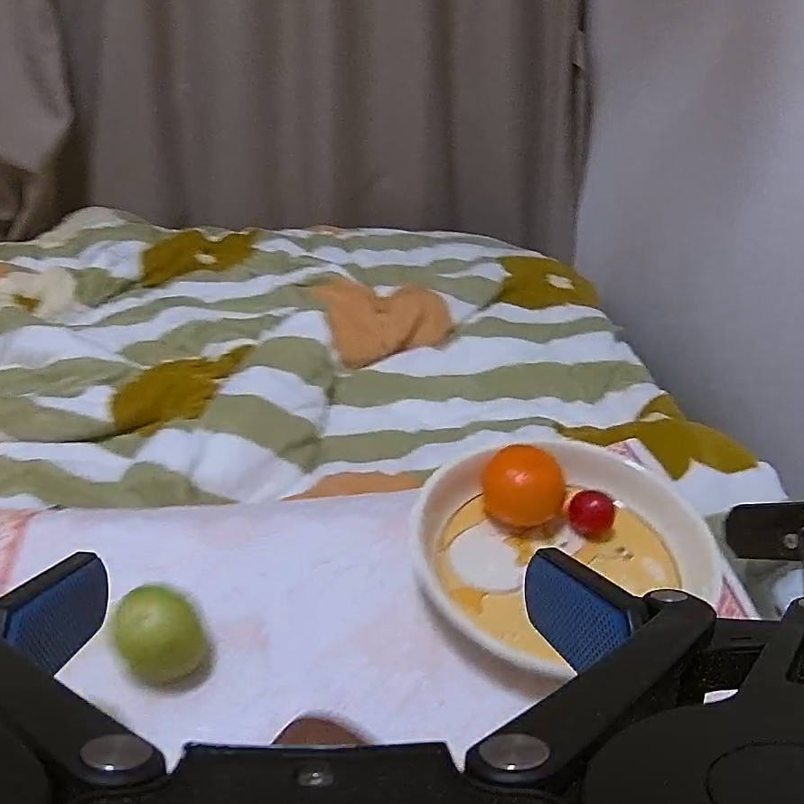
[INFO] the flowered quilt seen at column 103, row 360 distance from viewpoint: 0.91 metres.
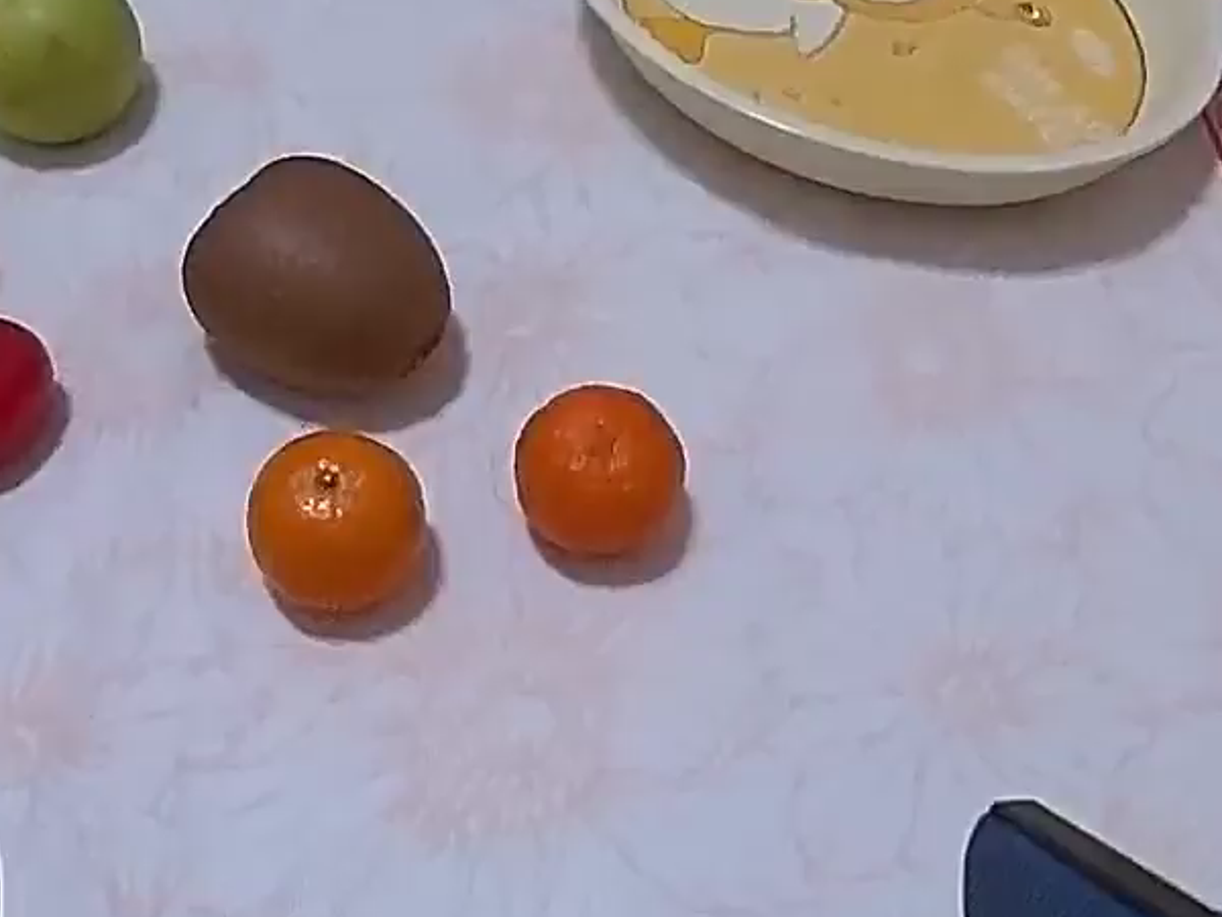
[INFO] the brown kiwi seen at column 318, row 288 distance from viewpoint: 0.33 metres.
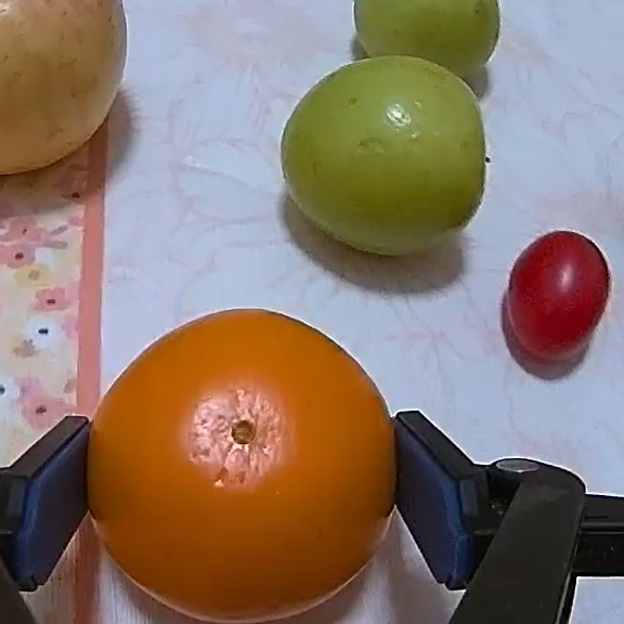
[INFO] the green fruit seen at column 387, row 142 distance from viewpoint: 0.19 metres.
